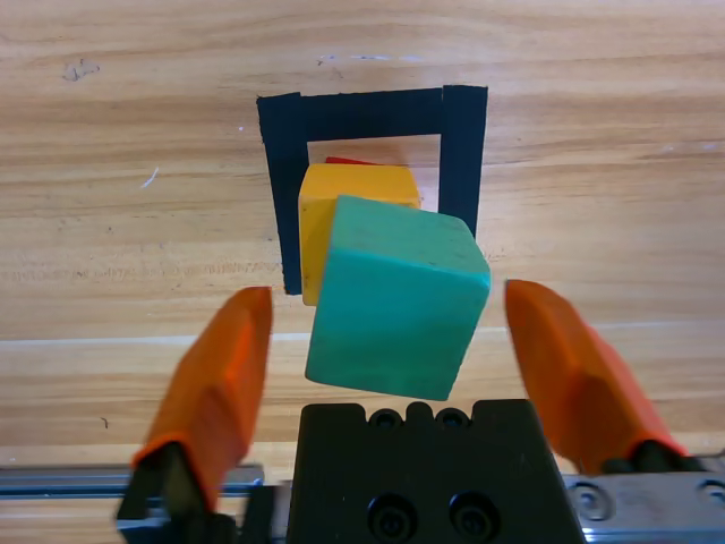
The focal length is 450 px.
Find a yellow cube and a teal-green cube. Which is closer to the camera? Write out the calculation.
Yellow cube: at (386, 184), depth ≈ 15.0 cm
Teal-green cube: at (406, 283), depth ≈ 10.4 cm
Compare the depths: 10.4 < 15.0
Closer to the camera: teal-green cube
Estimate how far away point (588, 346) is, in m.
0.105
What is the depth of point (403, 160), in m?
0.211
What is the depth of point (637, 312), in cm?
25.0
